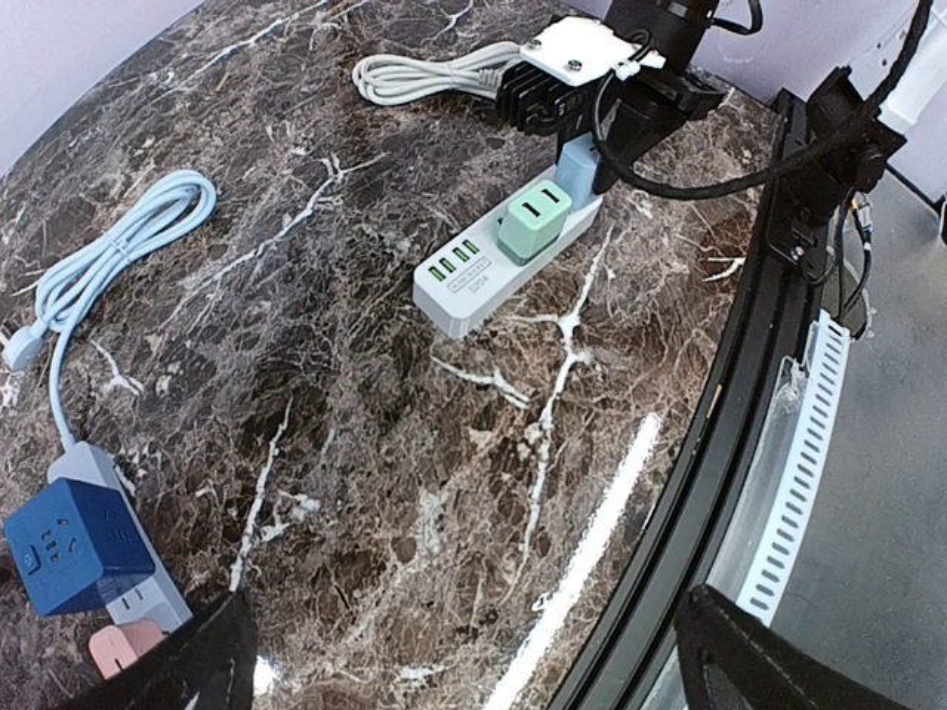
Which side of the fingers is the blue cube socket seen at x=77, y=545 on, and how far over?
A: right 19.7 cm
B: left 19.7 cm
B
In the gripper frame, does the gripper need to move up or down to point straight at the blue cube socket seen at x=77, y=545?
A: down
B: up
A
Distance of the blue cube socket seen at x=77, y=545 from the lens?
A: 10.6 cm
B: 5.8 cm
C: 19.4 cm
C
